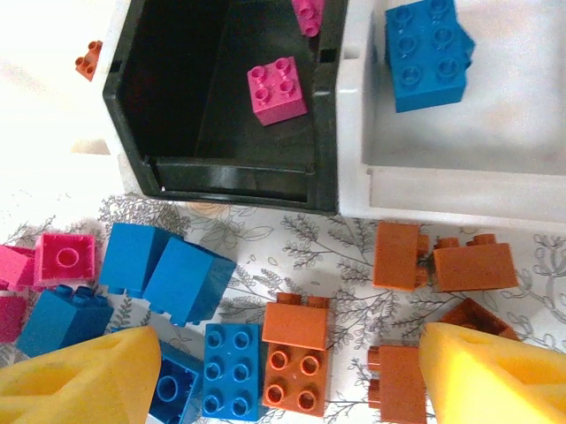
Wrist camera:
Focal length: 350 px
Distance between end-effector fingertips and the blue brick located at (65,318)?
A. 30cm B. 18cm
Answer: B
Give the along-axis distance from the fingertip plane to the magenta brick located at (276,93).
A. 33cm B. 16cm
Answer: B
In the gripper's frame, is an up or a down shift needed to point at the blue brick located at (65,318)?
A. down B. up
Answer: A
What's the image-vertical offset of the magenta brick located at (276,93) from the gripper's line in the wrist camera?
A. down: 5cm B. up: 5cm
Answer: B
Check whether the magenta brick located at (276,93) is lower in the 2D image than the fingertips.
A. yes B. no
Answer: B
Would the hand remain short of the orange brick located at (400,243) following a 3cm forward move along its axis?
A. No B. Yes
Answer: B
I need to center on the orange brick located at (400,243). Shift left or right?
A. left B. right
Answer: B
